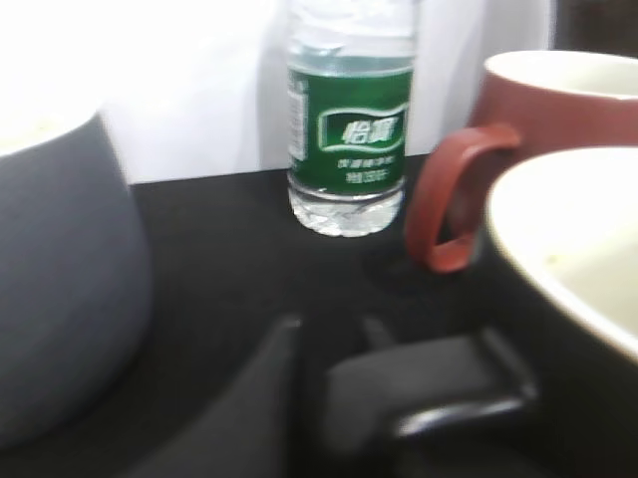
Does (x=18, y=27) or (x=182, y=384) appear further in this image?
(x=18, y=27)

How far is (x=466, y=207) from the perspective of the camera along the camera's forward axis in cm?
20.5

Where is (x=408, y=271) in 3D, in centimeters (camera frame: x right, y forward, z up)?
(3.9, 21.3, -2.1)

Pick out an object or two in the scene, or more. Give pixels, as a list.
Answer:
- black handle [439, 393]

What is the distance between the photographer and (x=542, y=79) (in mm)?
224

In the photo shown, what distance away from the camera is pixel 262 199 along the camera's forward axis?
0.894 ft

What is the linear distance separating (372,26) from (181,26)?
0.381 feet

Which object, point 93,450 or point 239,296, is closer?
point 93,450

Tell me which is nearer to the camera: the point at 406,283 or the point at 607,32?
the point at 406,283

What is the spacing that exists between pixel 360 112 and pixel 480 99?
0.05 metres

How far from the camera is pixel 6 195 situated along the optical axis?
0.10 m

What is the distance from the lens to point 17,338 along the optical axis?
0.12 m

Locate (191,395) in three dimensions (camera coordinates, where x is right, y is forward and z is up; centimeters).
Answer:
(-4.0, 15.4, -5.4)

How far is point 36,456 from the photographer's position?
13.5 centimetres

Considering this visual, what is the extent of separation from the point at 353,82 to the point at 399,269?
0.08 meters

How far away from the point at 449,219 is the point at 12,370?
17.5 cm

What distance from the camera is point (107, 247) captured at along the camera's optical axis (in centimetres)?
13.5

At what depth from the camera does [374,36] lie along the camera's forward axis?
20.0cm
